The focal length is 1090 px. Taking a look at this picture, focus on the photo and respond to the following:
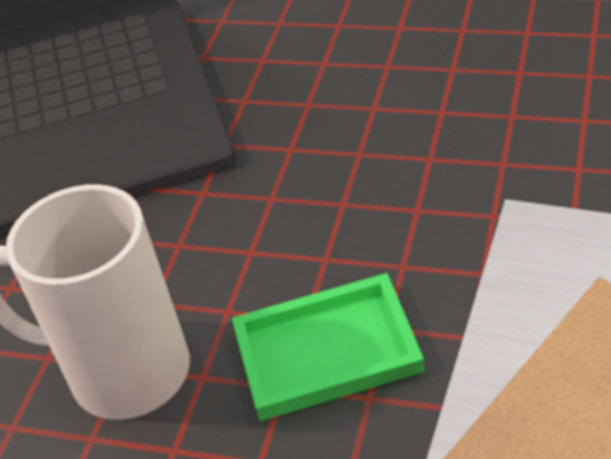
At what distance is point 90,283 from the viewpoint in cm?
53.8

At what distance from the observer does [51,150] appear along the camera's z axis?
775mm

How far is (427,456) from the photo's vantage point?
1.874ft

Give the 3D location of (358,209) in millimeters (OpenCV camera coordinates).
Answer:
(35, -13, 707)

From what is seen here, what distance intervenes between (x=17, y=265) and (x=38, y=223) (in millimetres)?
40

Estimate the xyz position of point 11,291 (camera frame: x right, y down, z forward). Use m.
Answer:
(-0.187, 0.040, 0.699)

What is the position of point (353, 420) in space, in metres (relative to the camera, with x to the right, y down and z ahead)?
(0.026, 0.104, 0.594)

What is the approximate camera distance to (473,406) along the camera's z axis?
1.926 feet

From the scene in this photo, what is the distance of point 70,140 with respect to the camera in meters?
0.780

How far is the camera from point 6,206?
739 millimetres

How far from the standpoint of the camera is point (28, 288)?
550 mm

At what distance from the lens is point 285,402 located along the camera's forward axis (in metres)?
0.597

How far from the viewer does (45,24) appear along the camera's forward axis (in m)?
0.881

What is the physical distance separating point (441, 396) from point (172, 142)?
282mm
